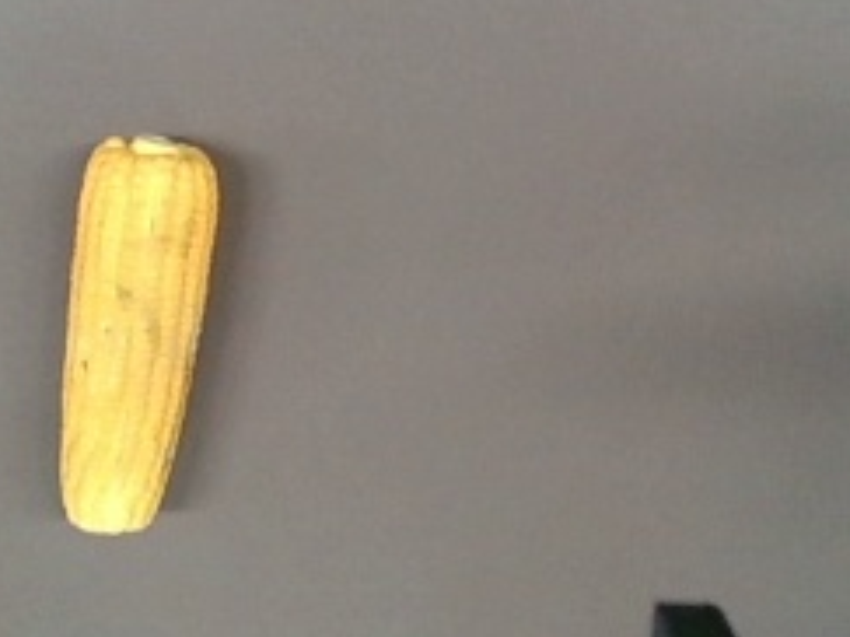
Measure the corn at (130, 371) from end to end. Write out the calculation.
Physical span ~ 15.5 cm
Opposite edges: (112, 534), (156, 138)
Span in the image = sqrt((156 - 112)**2 + (534 - 138)**2) = 398 px
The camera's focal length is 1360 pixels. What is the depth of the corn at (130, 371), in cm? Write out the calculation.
Distance from the camera = focal length * physical span / span in the image = 1360 * 15.5 / 398 = 53.0 cm
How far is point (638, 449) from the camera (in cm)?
54.9
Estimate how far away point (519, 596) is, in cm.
56.2
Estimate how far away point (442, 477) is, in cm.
55.3
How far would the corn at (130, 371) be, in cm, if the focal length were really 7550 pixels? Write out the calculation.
Distance from the camera = focal length * physical span / span in the image = 7550 * 15.5 / 398 = 294.0 cm
